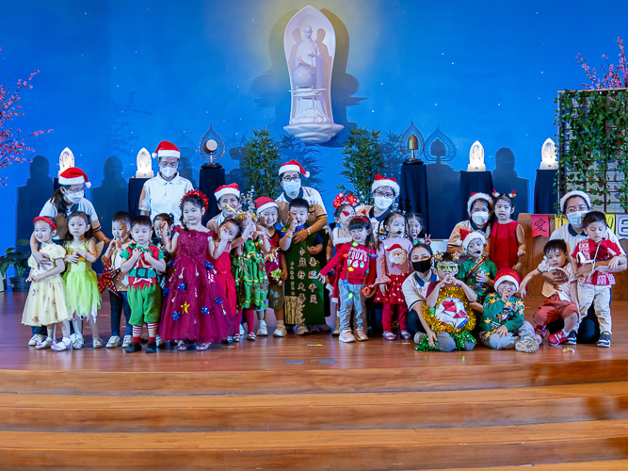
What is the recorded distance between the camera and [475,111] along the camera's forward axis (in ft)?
27.8

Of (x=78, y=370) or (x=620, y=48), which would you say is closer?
(x=78, y=370)

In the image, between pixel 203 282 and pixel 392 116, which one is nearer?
pixel 203 282

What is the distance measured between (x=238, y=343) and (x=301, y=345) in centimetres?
49

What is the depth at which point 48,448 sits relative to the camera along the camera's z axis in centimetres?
294

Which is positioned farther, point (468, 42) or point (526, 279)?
point (468, 42)

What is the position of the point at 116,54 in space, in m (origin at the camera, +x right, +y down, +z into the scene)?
(-2.95, -2.70, 8.61)

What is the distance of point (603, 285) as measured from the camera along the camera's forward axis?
4110mm

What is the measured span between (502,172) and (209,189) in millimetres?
4251

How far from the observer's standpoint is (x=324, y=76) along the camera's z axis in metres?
8.41

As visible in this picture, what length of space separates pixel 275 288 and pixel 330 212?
13.8ft

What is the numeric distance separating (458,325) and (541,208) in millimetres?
4586

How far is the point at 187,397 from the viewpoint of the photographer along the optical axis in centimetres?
337

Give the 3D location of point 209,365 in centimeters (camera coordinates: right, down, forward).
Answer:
(-67, 83, 368)

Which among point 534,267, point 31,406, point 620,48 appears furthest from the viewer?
point 620,48

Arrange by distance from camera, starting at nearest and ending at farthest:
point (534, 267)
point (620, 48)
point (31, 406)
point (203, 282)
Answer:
point (31, 406), point (203, 282), point (534, 267), point (620, 48)

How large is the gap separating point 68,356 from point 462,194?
5.75 meters

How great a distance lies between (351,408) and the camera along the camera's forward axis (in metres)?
3.17

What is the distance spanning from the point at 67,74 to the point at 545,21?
7.03m

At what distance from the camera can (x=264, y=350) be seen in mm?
4085

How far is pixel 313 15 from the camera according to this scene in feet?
27.4

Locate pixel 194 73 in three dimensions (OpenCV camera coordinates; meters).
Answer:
(-1.79, -2.43, 8.63)

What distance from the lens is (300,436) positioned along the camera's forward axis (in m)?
3.06
